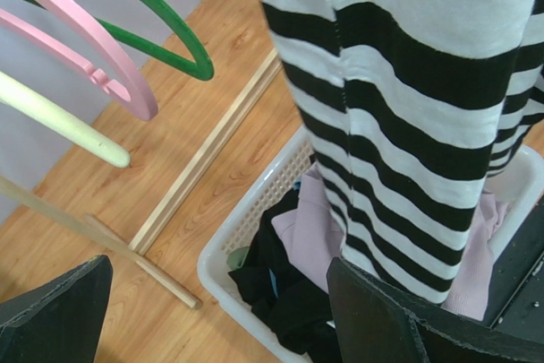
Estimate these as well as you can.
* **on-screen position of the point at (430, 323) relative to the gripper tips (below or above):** below
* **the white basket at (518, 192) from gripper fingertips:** 16.8 inches
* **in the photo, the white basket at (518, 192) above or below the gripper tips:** above
